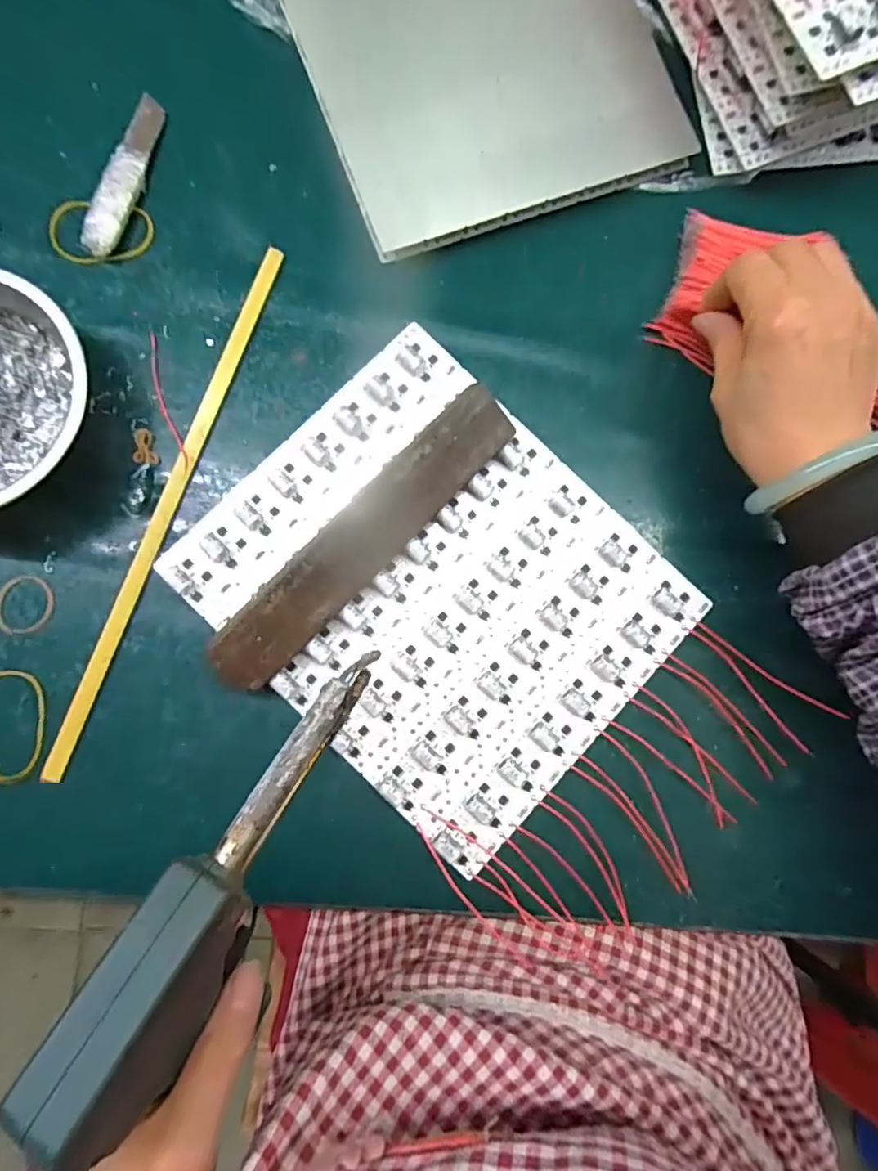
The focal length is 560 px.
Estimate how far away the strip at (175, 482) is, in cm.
30.9
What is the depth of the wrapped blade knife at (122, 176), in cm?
32.4
